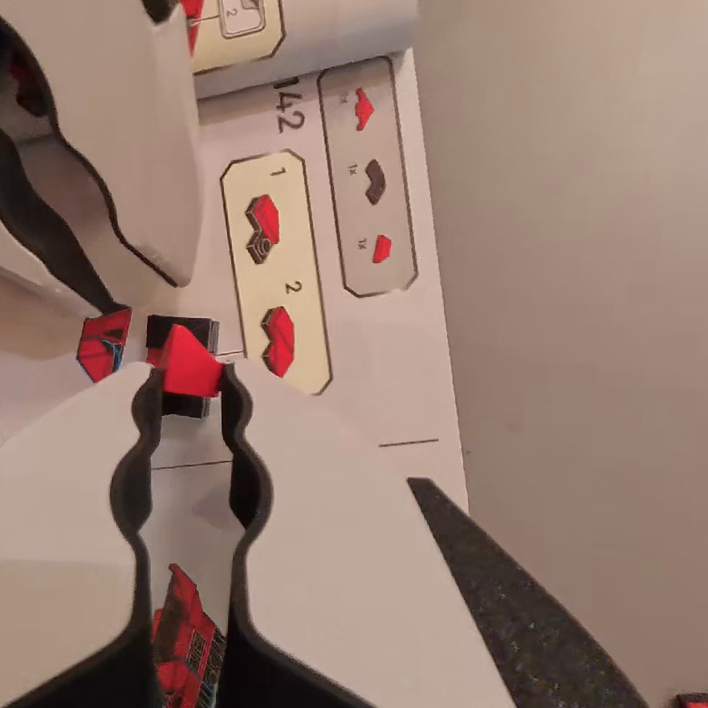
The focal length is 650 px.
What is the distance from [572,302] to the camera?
160 mm

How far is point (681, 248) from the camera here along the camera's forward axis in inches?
6.31

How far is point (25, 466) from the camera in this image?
0.086 metres

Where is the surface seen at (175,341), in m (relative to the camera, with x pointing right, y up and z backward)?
(-0.039, 0.002, -0.132)

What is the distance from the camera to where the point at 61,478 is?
8.5 cm

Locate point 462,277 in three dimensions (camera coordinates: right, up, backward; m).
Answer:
(0.022, 0.016, -0.161)

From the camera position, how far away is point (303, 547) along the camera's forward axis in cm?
8.2

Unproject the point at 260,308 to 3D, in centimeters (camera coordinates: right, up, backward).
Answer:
(-2.5, 1.1, -16.0)

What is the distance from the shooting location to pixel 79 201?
161mm

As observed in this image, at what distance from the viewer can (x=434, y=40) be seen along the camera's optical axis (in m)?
0.163

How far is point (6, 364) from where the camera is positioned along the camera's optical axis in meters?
0.160

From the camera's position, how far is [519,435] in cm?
15.9
